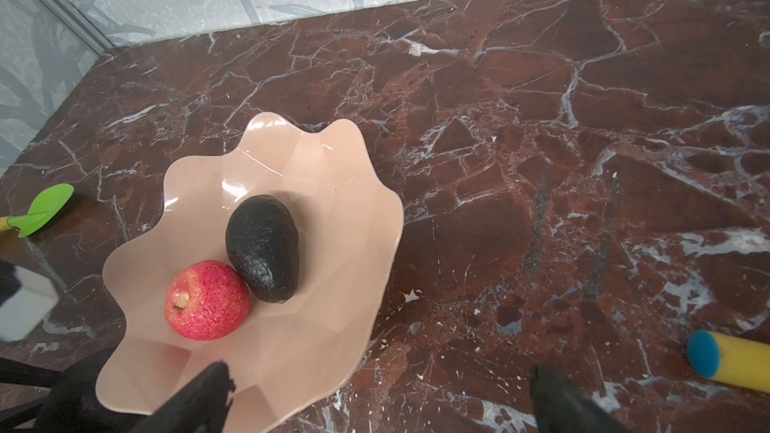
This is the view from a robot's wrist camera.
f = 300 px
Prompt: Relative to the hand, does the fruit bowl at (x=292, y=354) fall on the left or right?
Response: Left.

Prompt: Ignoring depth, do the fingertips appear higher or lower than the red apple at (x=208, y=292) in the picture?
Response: The fingertips are lower in the picture.

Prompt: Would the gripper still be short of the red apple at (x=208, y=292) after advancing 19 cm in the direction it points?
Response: No.

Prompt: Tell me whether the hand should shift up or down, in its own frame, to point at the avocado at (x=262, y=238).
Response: Move down.

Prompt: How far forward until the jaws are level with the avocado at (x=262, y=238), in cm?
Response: The avocado at (x=262, y=238): 14.6 cm.

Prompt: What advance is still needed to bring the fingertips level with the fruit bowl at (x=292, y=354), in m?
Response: 0.098 m or so.

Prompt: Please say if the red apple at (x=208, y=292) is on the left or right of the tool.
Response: The red apple at (x=208, y=292)? left.

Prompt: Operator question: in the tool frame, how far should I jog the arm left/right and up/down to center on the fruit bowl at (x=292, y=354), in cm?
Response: It's 6.2 cm left and 11.4 cm down.

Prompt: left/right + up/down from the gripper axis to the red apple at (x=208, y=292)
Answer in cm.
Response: You'd move 12.2 cm left and 7.1 cm down.

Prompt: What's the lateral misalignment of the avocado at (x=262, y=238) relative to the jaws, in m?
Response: Should be 0.089 m left.

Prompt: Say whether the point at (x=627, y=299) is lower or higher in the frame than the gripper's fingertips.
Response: In the frame, the point at (x=627, y=299) appears higher than the gripper's fingertips.

